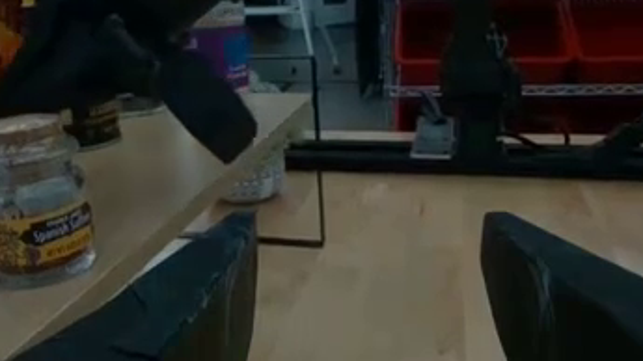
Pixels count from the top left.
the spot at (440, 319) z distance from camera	45 cm.
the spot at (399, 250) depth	55 cm.
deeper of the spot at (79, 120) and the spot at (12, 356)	The spot at (79, 120).
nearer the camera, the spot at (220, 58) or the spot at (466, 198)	The spot at (220, 58).
